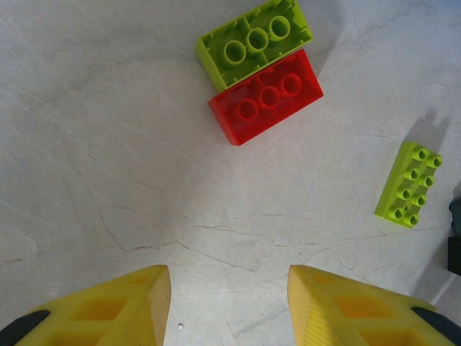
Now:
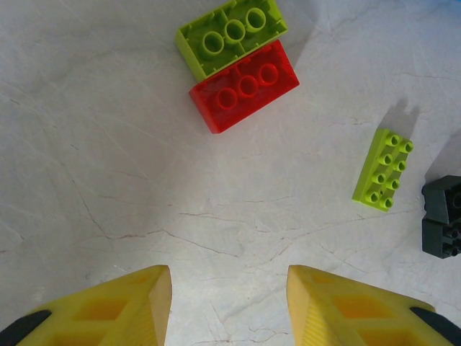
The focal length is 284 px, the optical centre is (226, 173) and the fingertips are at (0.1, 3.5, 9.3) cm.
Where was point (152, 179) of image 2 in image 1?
[168, 190]
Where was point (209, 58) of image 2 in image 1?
[231, 67]
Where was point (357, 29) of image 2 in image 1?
[385, 37]
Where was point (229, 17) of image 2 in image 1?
[252, 25]
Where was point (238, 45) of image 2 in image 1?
[260, 54]
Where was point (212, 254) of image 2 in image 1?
[227, 267]
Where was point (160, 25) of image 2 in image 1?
[180, 33]
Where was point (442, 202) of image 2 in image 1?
out of view
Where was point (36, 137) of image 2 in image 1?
[53, 146]
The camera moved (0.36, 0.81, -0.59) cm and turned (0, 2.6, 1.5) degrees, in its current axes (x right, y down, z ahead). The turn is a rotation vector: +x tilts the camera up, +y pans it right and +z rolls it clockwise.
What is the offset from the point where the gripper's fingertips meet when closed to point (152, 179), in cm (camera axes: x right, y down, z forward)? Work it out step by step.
Same point in image 1: (168, 190)
Lens distortion: small
Without the rotation = (168, 190) rotated by (0, -2.6, -1.5) degrees = (155, 192)
Disparity in y = 192 - 179 = 13 px
Pixels from centre = 192 - 173 = 19 px
Depth = (focal length * move down - pixels from centre * move ahead) / disparity = (284 * 0.81 - 19 * (-0.59)) / 13 = (230.04 - (-11.21)) / 13 = 241.25 / 13 = 18.6 cm
Right of the camera = (x - centre x) * depth / focal length = (152 - 226) * 18.6 / 284 = -4.8 cm
Down from the camera = (y - centre y) * depth / focal length = (179 - 173) * 18.6 / 284 = 0.4 cm
Offset = (right, down, depth) - fingertips = (-4.8, 0.4, 18.6) - (0.1, 3.5, 9.3) = (-4.9, -3.1, 9.3) cm
Would the fingertips close on that exact spot? no
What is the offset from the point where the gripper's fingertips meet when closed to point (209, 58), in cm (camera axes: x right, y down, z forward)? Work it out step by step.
Same point in image 1: (231, 67)
Lens distortion: small
Without the rotation = (231, 67) rotated by (0, -2.6, -1.5) degrees = (215, 67)
Disparity in y = 67 - 58 = 9 px, too small to triangulate
Depth by eye ~ 17.1 cm
Right of the camera = (x - centre x) * depth / focal length = (209 - 226) * 17.1 / 284 = -1.0 cm
Down from the camera = (y - centre y) * depth / focal length = (58 - 173) * 17.1 / 284 = -6.9 cm
Offset = (right, down, depth) - fingertips = (-1.0, -6.9, 17.1) - (0.1, 3.5, 9.3) = (-1.1, -10.4, 7.8) cm
Would the fingertips close on that exact spot? no
